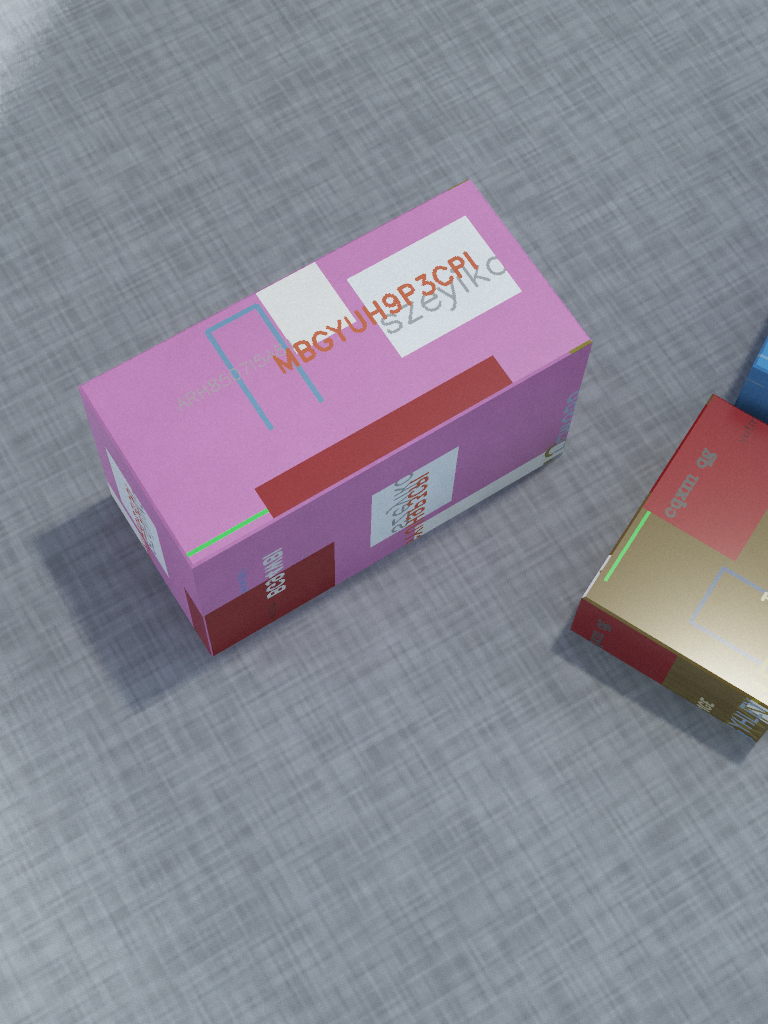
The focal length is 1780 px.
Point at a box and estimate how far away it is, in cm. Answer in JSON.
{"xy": [338, 413], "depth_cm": 50.6}
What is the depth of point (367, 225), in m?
0.62
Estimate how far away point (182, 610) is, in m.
0.57
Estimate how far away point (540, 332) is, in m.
0.52
